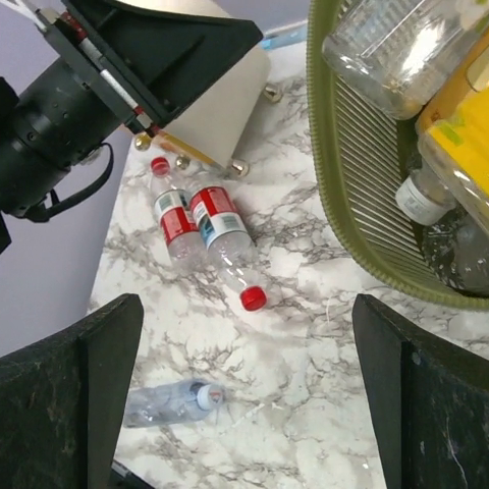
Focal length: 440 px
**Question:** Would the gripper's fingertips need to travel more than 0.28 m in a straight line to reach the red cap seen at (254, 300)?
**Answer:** Yes

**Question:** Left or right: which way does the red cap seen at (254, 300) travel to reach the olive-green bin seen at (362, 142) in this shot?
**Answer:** right

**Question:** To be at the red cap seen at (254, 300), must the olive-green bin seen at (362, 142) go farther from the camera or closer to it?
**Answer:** farther

